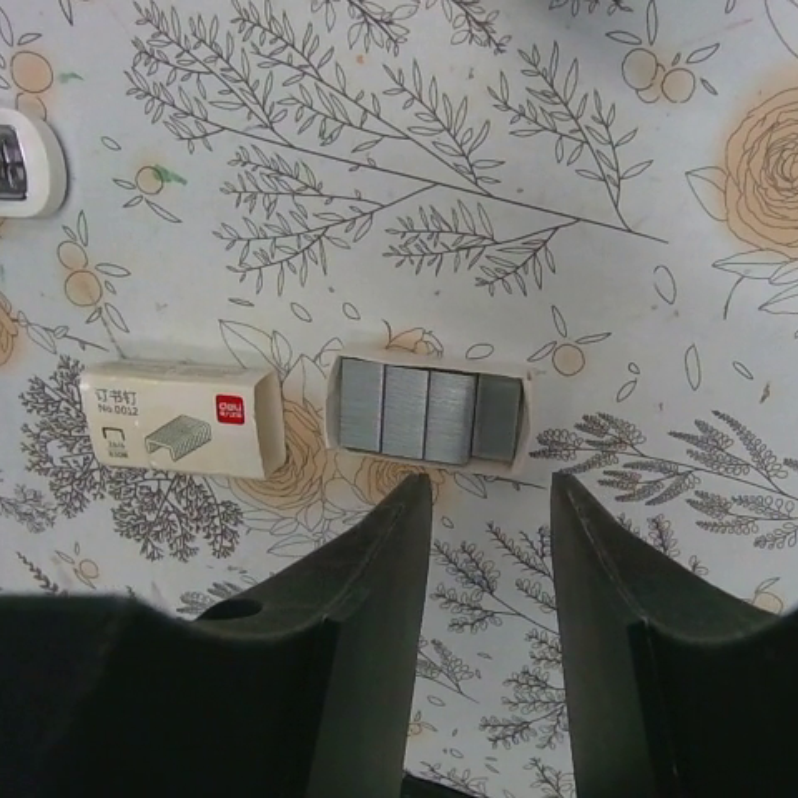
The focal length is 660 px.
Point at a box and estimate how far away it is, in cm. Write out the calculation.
Position in the image: (172, 416)
Endpoints: (85, 412), (282, 424)
Size in the image = √((282 - 85)² + (424 - 412)²) = 197 px
Real size ≈ 5.7 cm
Depth = focal length × real size / size in the image = 660 × 5.7 / 197 = 19.1 cm
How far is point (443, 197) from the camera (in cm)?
17.9
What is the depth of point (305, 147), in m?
0.179
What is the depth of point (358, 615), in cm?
7.2
